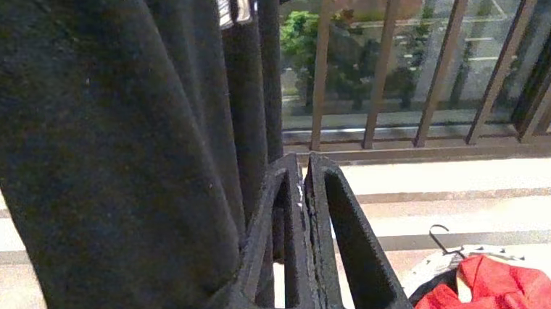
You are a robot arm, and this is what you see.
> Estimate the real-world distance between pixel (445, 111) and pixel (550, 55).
About 0.236 m
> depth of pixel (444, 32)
About 0.975 m
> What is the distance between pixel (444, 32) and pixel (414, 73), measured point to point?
About 0.105 m
